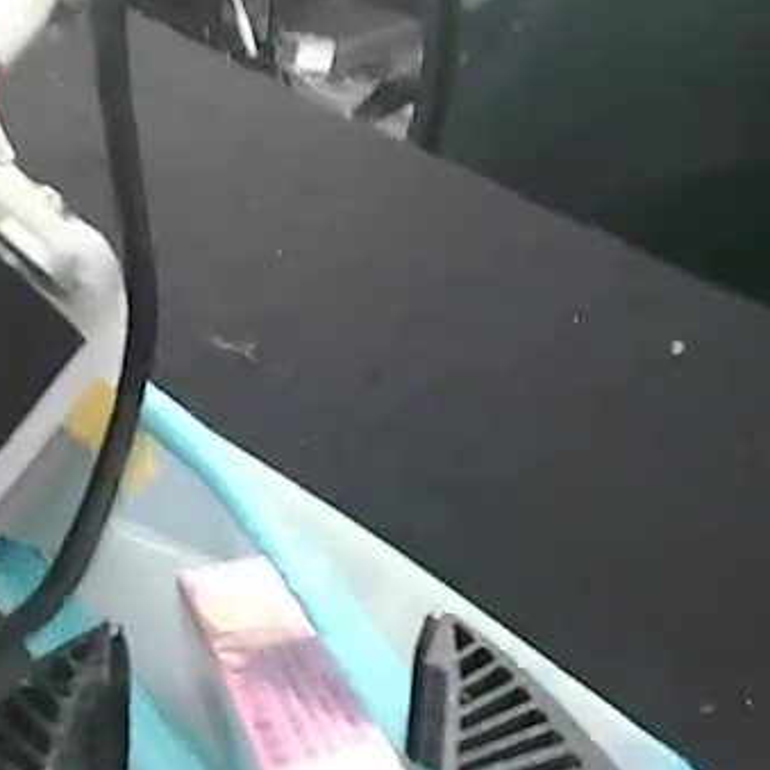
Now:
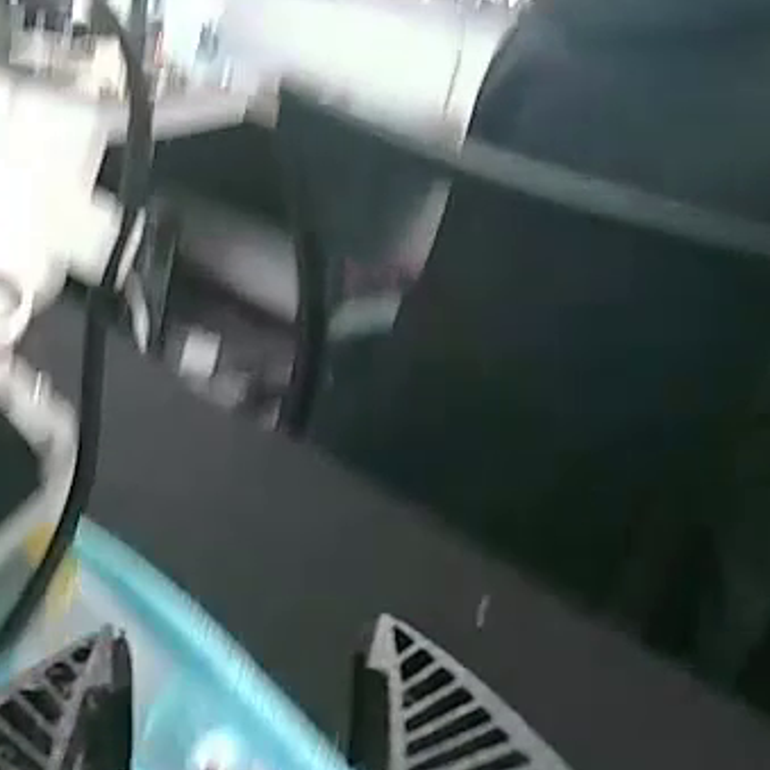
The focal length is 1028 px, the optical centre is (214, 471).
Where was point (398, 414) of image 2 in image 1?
[557, 96]
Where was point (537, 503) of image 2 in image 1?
[733, 184]
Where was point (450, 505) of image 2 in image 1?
[625, 199]
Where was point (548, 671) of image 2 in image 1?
[765, 412]
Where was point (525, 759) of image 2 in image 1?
on the gripper
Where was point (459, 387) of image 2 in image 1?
[633, 51]
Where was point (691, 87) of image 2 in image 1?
out of view
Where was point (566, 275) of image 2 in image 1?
out of view
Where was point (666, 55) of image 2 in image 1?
out of view
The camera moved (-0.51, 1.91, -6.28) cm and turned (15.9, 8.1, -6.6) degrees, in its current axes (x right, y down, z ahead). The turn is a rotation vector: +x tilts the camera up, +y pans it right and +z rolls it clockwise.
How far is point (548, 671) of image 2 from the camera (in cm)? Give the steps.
Match in image 1: (765, 412)
Lens distortion: small
Corrected for the turn = (765, 412) rotated by (-15.9, -8.1, 6.6) degrees = (590, 750)
Disparity in y = 750 - 671 = 79 px
Pixels from centre = 750 - 471 = 279 px
Depth = (focal length * move down - pixels from centre * move ahead) / disparity = (1028 * 1.91 - 279 * (-6.28)) / 79 = (1963.48 - (-1752.12)) / 79 = 3715.6 / 79 = 47.0 cm
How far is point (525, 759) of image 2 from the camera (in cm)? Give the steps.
Match in image 1: it moves with the camera, so can't triangulate
Estimated depth ≈ 9.8 cm
